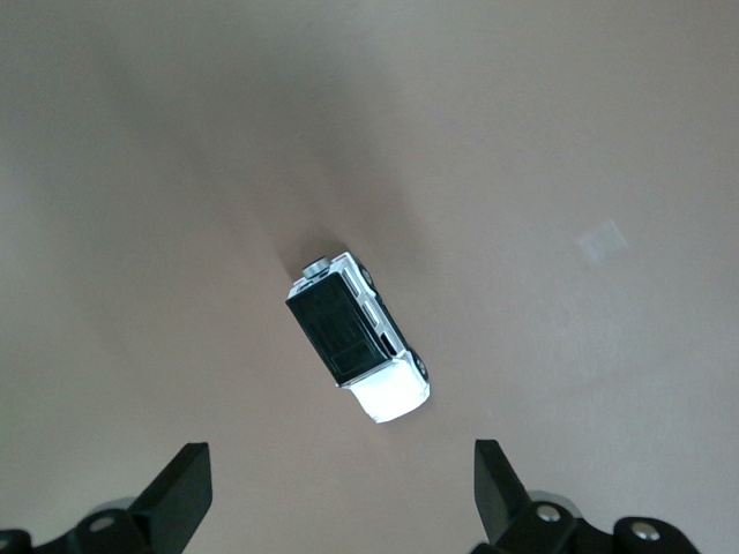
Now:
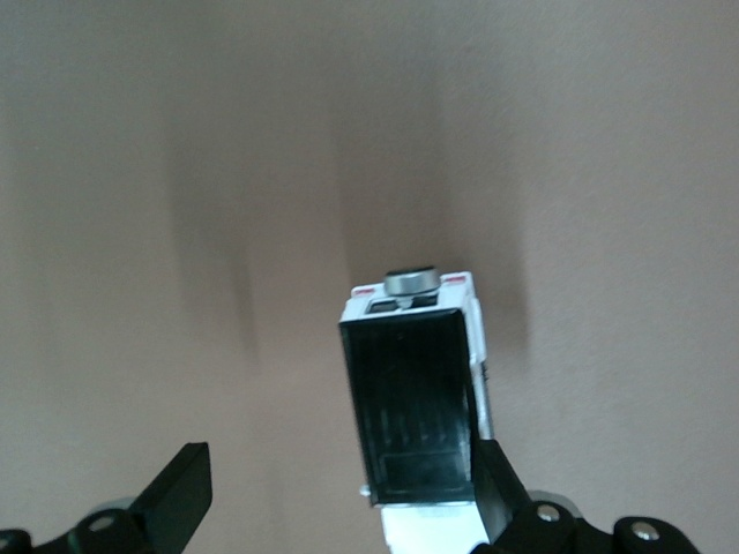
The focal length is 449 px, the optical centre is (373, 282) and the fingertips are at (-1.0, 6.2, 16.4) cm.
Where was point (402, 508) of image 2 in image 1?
[357, 382]
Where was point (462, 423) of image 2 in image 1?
[361, 324]
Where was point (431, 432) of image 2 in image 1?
[349, 336]
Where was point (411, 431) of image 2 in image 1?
[340, 339]
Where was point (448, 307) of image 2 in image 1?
[332, 272]
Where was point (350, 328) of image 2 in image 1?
[291, 301]
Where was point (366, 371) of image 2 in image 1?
[307, 319]
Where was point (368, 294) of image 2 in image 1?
[299, 284]
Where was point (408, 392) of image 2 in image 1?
[330, 321]
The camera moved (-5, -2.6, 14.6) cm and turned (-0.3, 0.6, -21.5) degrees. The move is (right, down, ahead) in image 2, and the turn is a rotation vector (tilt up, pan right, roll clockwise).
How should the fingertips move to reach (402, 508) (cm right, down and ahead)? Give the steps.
Match in image 1: (357, 382)
Lens distortion: small
Without the rotation = (357, 382) rotated by (0.3, -0.6, 21.5) degrees = (317, 366)
Disparity in y = 366 − 508 = -142 px
Pixels from centre = 366 − 282 = 84 px
Depth = (focal length × move down − pixels from centre × move ahead) / disparity = (449 × (-2.6) − 84 × 14.6) / (-142) = (-1167.4 − 1226.4) / (-142) = -2393.8 / (-142) = 16.9 cm
Right of the camera = (x − centre x) × depth / focal length = (402 − 373) × 16.9 / 449 = 1.1 cm
Down from the camera = (y − centre y) × depth / focal length = (508 − 282) × 16.9 / 449 = 8.5 cm
Offset = (right, down, depth) − fingertips = (1.1, 8.5, 16.9) − (-1.0, 6.2, 16.4) = (2.1, 2.3, 0.5) cm
Would the fingertips close on that exact spot? no
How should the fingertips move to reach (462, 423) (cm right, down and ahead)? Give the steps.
Match in image 1: (361, 324)
Lens distortion: small
Without the rotation = (361, 324) rotated by (0.3, -0.6, 21.5) degrees = (342, 314)
Disparity in x = 342 − 462 = -120 px
Pixels from centre = 342 − 373 = -31 px
Depth = (focal length × move right − pixels from centre × move ahead) / disparity = (449 × (-5) − (-31) × 14.6) / (-120) = (-2245 − (-452.6)) / (-120) = -1792.4 / (-120) = 14.9 cm
Right of the camera = (x − centre x) × depth / focal length = (462 − 373) × 14.9 / 449 = 3.0 cm
Down from the camera = (y − centre y) × depth / focal length = (423 − 282) × 14.9 / 449 = 4.7 cm
Offset = (right, down, depth) − fingertips = (3.0, 4.7, 14.9) − (-1.0, 6.2, 16.4) = (4.0, -1.5, -1.5) cm
Would the fingertips close on that exact spot? maybe
